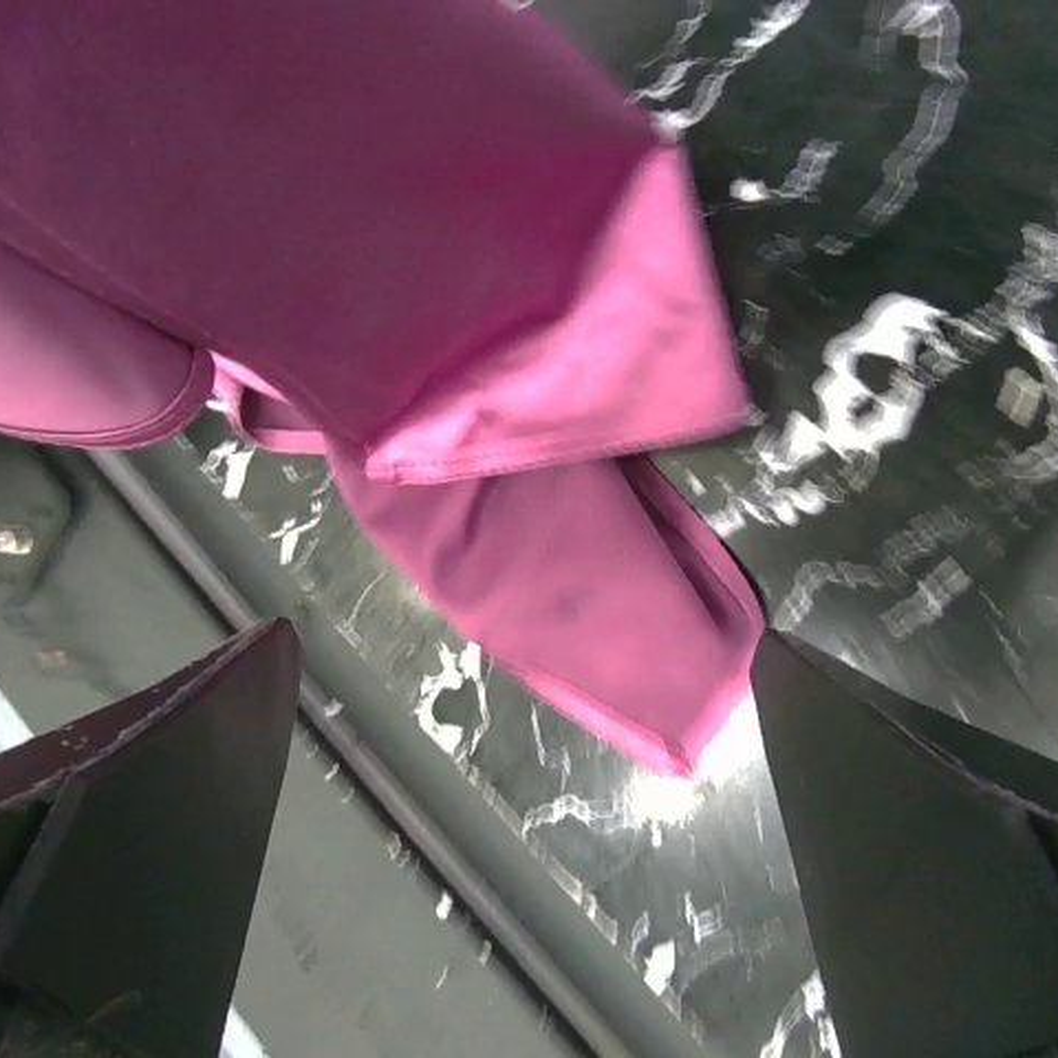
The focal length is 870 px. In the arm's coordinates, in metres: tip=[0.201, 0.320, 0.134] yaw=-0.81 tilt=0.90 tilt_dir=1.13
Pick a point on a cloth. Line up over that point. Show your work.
Cloth: pixel (422, 230)
Spot straight below the gripper: (682, 585)
Error right in the image ~ -0.031 m
Error up in the image ~ 0.082 m
Image right, in the arm's axes = (cos(yaw), sin(yaw)) = (cos(-0.81), sin(-0.81)) = (0.689, -0.724)
Image up, in the arm's axes = (-sin(yaw), cos(yaw)) = (0.724, 0.689)
Move = error right * image right + error up * image up = -0.031 * (0.689, -0.724) + 0.082 * (0.724, 0.689) = (0.038, 0.079) m
Target = tip + move = (0.201, 0.320) + (0.038, 0.079) = (0.239, 0.399) m
Length of the move = sqrt(0.038**2 + 0.079**2) = 0.088 m
Lined up before moving (within 0.02 m)? 0.088 >= 0.02, so no
